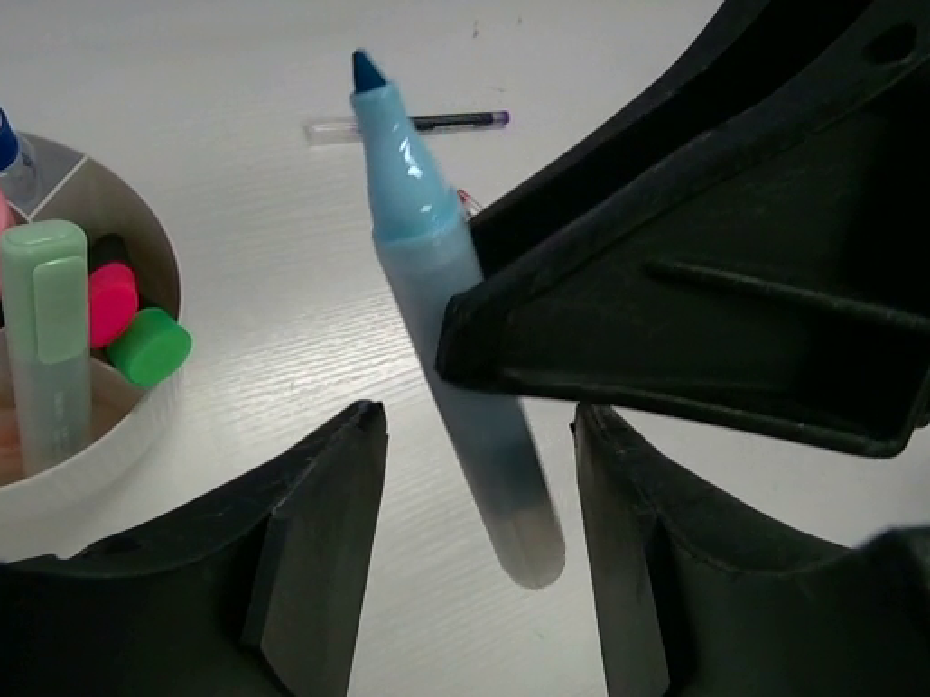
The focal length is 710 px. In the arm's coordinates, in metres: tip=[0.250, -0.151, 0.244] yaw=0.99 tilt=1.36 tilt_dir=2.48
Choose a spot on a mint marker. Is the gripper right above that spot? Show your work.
Mint marker: at (421, 239)
Going straight down, the gripper lands at: (477, 412)
Error right in the picture ~ -0.025 m
Error up in the picture ~ 0.010 m
Picture right, in the arm's axes = (cos(yaw), sin(yaw)) = (cos(0.99), sin(0.99)) = (0.549, 0.836)
Picture up, in the arm's axes = (-sin(yaw), cos(yaw)) = (-0.836, 0.549)
Move = error right * picture right + error up * picture up = -0.025 * (0.549, 0.836) + 0.010 * (-0.836, 0.549) = (-0.022, -0.015) m
New position = tip + move = (0.250, -0.151) + (-0.022, -0.015) = (0.228, -0.166) m
Length of the move = sqrt((-0.022)**2 + (-0.015)**2) = 0.027 m
Lined up (within 0.02 m)? 0.027 >= 0.02, so no
